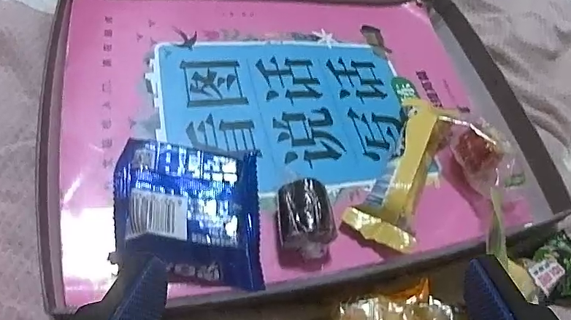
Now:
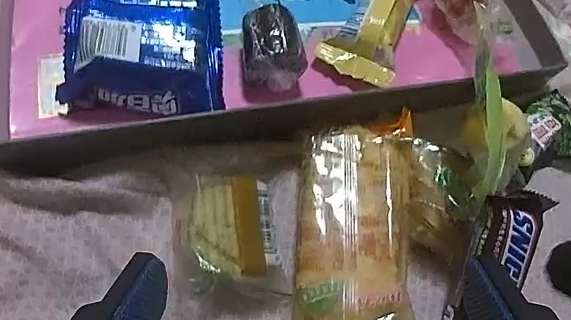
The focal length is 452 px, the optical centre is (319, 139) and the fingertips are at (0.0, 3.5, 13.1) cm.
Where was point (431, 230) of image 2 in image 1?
out of view
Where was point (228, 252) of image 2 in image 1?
out of view
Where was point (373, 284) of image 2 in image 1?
out of view
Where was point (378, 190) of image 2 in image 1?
out of view
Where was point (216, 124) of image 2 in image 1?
[256, 298]
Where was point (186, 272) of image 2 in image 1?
out of view
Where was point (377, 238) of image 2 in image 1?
out of view
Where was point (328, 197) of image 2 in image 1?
out of view
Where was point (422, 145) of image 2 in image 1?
[436, 306]
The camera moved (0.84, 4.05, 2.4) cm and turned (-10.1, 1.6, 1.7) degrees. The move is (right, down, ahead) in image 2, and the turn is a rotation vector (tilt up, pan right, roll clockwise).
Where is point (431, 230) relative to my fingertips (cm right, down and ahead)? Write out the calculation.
In image 1: out of view, so can't triangulate
Depth by eye ≈ 17.8 cm
Right of the camera ≈ 4.6 cm
Down from the camera ≈ 3.7 cm
From the fingertips = (right, down, depth) - fingertips = (4.6, 3.7, 17.8) - (0.0, 3.5, 13.1) = (4.6, 0.2, 4.7) cm
Between the fingers? no
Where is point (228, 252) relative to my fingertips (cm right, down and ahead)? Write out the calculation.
In image 1: out of view, so can't triangulate
Depth by eye ≈ 14.5 cm
Right of the camera ≈ -3.0 cm
Down from the camera ≈ 3.8 cm
From the fingertips = (right, down, depth) - fingertips = (-3.0, 3.8, 14.5) - (0.0, 3.5, 13.1) = (-3.0, 0.3, 1.4) cm
Between the fingers? maybe
